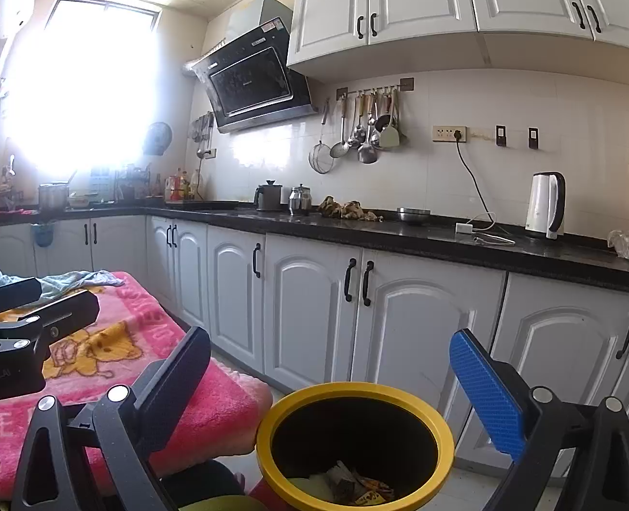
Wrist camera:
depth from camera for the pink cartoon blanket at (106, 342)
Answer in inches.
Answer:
16.6
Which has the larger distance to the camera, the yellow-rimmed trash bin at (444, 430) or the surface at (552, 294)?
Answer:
surface at (552, 294)
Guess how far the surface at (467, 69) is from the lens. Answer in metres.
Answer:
1.004
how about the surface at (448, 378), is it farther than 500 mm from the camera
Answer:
Yes
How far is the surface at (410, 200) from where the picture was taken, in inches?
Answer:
50.1
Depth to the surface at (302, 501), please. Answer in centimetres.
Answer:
23.7
